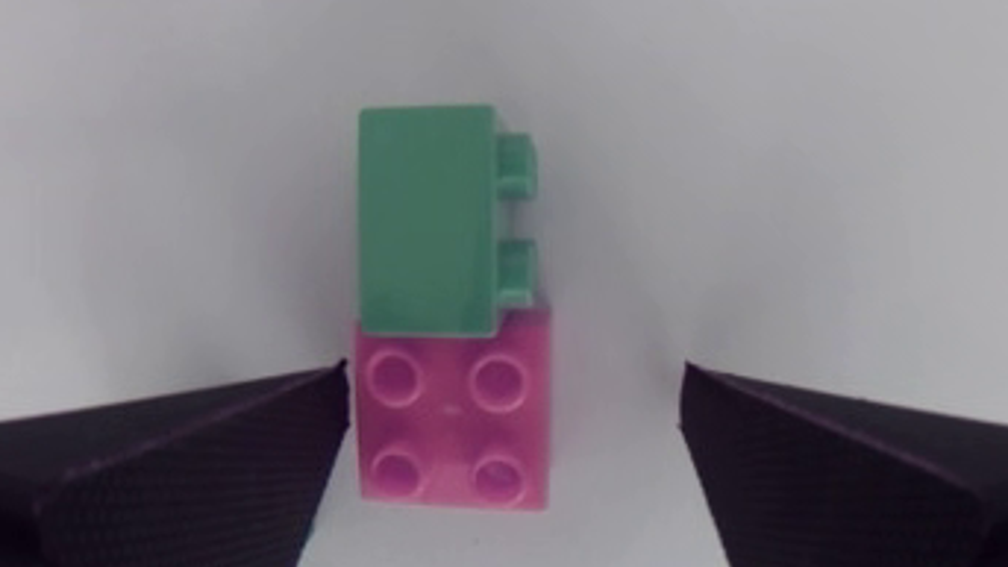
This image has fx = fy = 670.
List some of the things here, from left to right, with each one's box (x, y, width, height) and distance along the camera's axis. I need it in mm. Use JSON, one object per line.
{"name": "pink toy block", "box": [356, 308, 194, 203], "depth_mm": 100}
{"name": "green toy block", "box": [359, 106, 179, 232], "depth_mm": 90}

